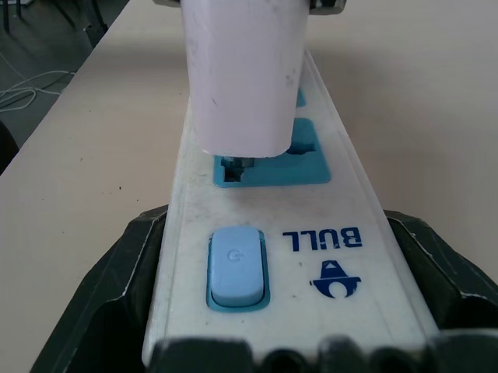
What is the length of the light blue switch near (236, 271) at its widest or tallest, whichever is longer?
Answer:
I'd guess 0.018m.
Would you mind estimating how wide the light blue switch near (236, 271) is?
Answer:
I'd put it at 0.011m.
